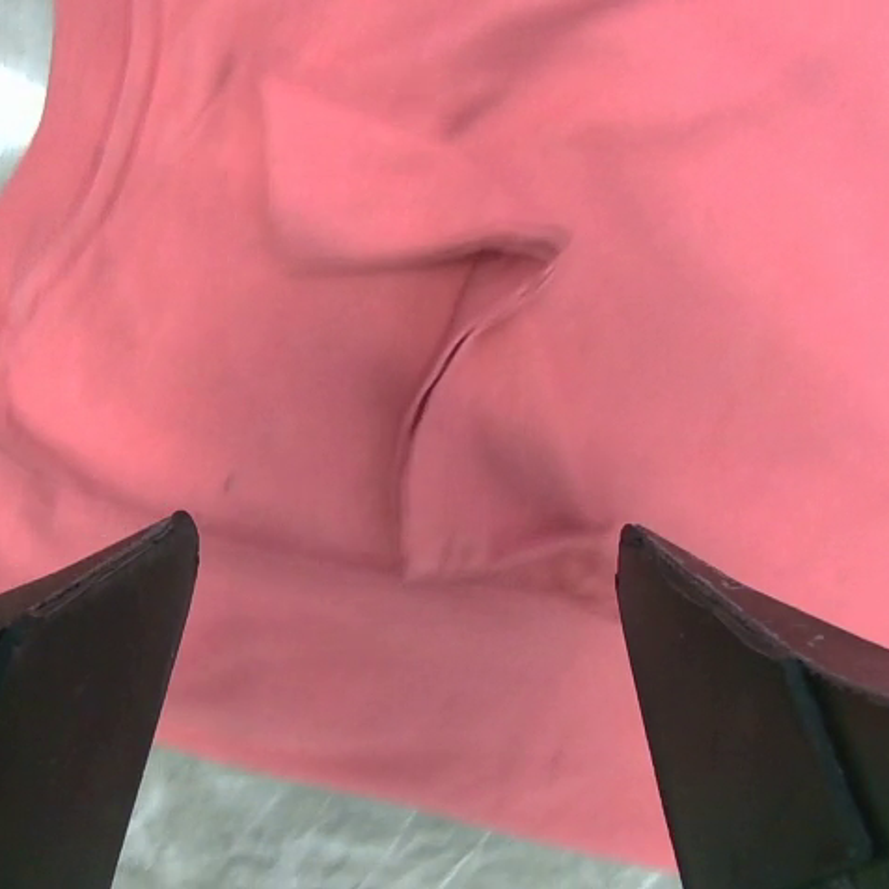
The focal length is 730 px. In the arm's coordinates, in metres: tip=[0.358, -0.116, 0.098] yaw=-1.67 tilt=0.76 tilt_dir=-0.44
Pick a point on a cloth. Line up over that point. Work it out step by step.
Cloth: at (425, 293)
Spot straight below the gripper: (334, 464)
Offset right in the picture ≈ 0.028 m
Offset up in the picture ≈ 0.053 m
Picture right, in the arm's axes = (cos(yaw), sin(yaw)) = (cos(-1.67), sin(-1.67)) = (-0.099, -0.995)
Picture up, in the arm's axes = (-sin(yaw), cos(yaw)) = (0.995, -0.099)
Move = offset right * picture right + offset up * picture up = 0.028 * (-0.099, -0.995) + 0.053 * (0.995, -0.099) = (0.050, -0.033) m
Goal = tip + move = (0.358, -0.116) + (0.050, -0.033) = (0.408, -0.149) m
Length of the move = sqrt(0.050^2 + (-0.033)^2) = 0.060 m
Already lined up (within 0.02 m)? 0.060 >= 0.02, so no
